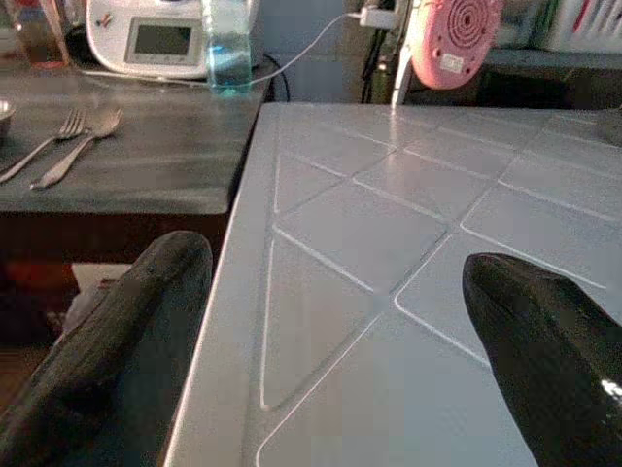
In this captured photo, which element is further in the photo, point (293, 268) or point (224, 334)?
point (293, 268)

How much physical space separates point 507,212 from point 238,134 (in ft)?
0.98

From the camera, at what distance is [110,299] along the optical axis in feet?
0.22

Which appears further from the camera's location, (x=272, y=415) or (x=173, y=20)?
(x=173, y=20)

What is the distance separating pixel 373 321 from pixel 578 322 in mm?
142

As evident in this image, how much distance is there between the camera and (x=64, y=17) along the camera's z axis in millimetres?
773

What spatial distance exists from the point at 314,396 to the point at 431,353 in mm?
61

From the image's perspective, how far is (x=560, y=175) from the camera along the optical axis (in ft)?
1.28

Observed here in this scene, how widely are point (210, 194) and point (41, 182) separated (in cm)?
14.7

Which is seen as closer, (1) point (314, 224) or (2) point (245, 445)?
(2) point (245, 445)

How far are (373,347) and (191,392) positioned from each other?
0.276 feet

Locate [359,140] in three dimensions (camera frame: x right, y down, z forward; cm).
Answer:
(5.3, -10.6, 46.3)

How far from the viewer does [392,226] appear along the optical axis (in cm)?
29.1

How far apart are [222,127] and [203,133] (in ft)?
0.10

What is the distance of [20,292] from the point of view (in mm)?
1004

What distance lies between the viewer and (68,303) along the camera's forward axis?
1025 millimetres

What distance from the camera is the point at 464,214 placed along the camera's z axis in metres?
0.31

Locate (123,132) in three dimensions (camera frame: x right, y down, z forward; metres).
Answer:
(-0.217, -0.112, 0.449)

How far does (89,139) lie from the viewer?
0.41 meters

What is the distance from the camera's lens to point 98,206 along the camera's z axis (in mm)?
328

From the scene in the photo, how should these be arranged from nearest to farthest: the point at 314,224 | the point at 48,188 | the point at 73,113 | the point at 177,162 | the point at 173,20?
the point at 314,224, the point at 48,188, the point at 177,162, the point at 73,113, the point at 173,20

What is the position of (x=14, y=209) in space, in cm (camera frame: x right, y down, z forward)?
(-25.2, -1.8, 33.0)

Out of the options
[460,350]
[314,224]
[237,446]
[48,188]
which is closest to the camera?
[237,446]
